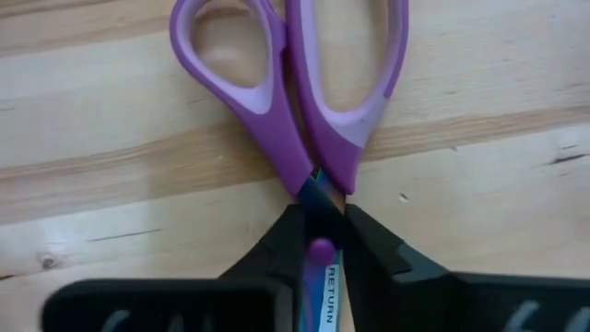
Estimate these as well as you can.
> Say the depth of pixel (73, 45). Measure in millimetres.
Measured from the camera, pixel (73, 45) is 101 mm away.
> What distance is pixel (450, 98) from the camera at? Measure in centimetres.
Pixel (450, 98) has a depth from the camera of 10.6 cm.
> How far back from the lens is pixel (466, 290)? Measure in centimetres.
Measured from the camera, pixel (466, 290) is 3.8 cm away.
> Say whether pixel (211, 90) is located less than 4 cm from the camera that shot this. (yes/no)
no
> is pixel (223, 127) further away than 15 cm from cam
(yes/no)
no
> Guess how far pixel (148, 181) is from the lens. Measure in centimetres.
From the lens, pixel (148, 181) is about 10.8 cm away.
